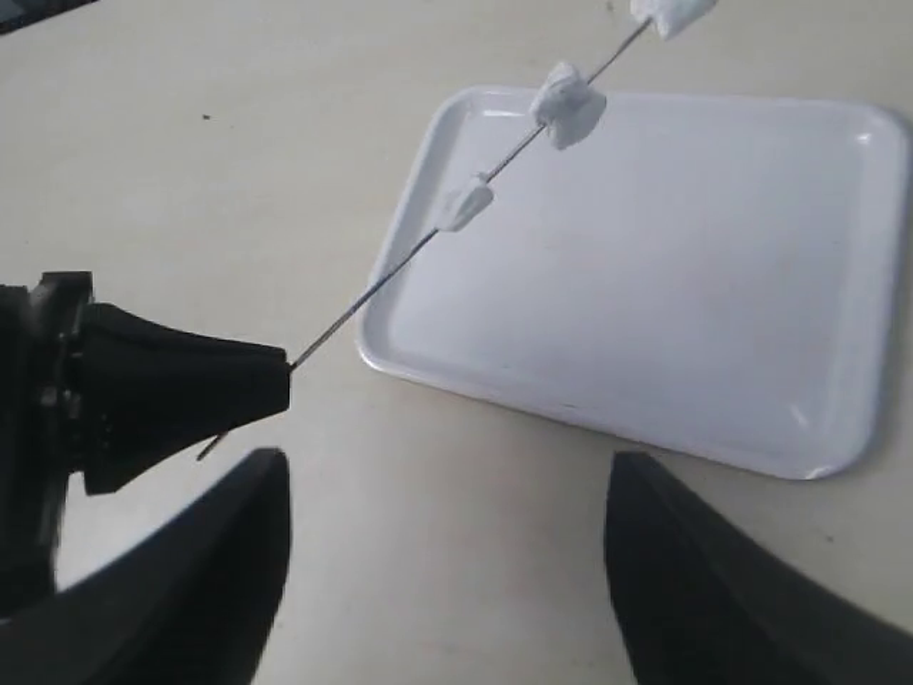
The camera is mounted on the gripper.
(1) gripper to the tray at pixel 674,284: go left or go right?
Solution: Right
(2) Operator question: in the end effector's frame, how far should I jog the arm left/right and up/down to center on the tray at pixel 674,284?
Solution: 4.5 in right; 1.5 in down
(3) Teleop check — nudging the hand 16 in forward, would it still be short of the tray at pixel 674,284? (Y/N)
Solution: N
